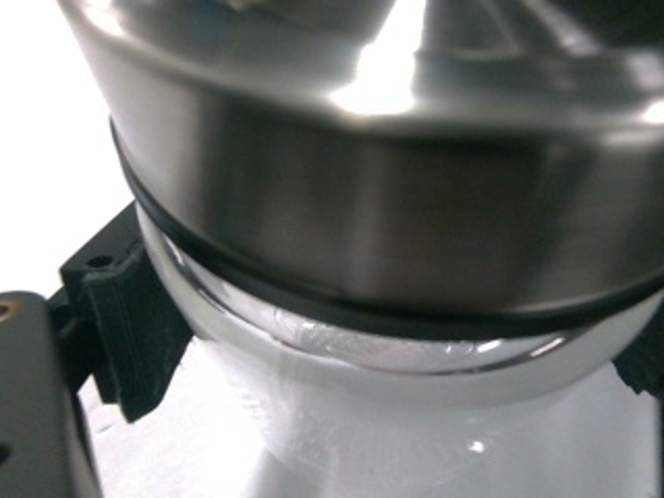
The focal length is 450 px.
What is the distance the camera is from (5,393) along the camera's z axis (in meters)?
0.06

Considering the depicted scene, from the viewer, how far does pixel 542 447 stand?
0.539 ft

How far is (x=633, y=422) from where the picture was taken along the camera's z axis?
0.17 metres

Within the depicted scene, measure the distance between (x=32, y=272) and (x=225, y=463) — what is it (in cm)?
11.5

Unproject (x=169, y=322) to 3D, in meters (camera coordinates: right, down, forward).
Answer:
(-0.031, 0.014, 0.087)

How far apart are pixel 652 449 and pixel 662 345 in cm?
13.0

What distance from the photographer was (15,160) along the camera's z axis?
227mm

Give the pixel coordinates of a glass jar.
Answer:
(403, 413)

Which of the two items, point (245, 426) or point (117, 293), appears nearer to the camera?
point (117, 293)

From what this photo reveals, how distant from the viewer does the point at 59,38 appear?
28.2 cm

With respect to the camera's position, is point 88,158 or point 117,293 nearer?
point 117,293

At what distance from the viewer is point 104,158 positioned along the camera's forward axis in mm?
231

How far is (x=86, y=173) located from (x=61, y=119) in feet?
0.14

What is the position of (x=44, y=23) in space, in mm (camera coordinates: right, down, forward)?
(-179, -141, 289)

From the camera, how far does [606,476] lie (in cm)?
16.0

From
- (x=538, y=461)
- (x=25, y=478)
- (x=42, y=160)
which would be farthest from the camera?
(x=42, y=160)

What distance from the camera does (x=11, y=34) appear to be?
0.28 metres

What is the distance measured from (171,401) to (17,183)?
0.14 meters
